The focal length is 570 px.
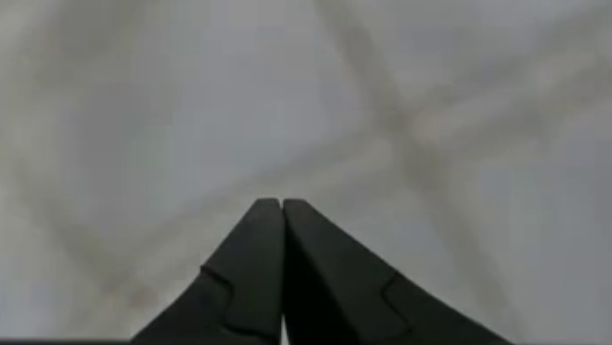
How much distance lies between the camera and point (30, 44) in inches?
5.50

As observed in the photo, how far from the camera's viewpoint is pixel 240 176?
0.474ft

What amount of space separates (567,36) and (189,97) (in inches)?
3.26

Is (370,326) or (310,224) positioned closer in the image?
(370,326)

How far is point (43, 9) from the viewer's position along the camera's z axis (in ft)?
0.444

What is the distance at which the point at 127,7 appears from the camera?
0.432 feet

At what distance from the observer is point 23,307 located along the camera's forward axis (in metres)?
0.177

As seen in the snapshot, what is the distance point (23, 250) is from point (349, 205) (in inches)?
3.97

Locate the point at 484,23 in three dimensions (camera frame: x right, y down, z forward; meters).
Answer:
(0.036, -0.031, 0.122)

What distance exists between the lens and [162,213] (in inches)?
6.04

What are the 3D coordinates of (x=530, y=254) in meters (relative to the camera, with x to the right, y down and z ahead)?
(0.051, 0.018, 0.142)

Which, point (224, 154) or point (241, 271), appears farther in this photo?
point (224, 154)

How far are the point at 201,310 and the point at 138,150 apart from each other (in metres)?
0.090

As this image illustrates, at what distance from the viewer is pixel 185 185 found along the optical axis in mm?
148

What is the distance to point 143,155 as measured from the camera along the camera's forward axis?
0.479 feet

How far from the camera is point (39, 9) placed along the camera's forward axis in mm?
135

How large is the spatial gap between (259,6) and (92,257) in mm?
90

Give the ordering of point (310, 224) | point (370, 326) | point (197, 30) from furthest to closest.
point (197, 30) → point (310, 224) → point (370, 326)

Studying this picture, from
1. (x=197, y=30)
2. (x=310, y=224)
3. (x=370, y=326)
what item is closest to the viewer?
(x=370, y=326)

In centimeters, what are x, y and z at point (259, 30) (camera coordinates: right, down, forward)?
(-1.1, -3.2, 12.9)

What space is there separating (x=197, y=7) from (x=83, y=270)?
0.288ft

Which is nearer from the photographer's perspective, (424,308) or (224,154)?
(424,308)

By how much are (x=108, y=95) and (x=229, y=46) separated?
0.036 metres
